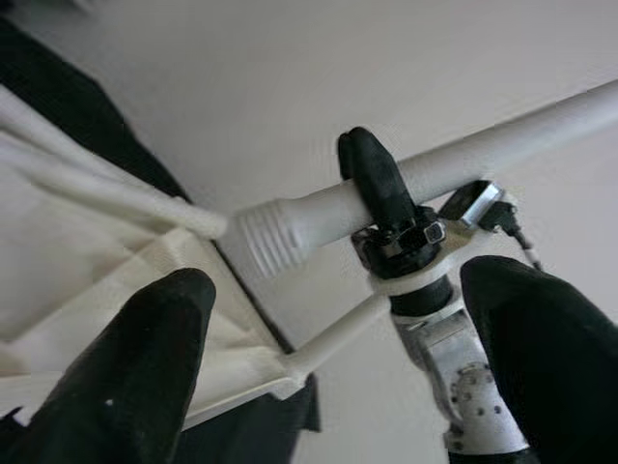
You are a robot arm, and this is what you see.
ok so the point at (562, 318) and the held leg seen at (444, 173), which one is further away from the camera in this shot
the held leg seen at (444, 173)
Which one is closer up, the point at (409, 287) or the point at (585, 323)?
the point at (585, 323)
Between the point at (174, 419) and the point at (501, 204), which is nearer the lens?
the point at (174, 419)
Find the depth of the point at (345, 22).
around 33.5 inches
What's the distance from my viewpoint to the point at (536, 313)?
around 2.8 inches
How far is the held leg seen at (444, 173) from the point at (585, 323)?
around 8.0 inches
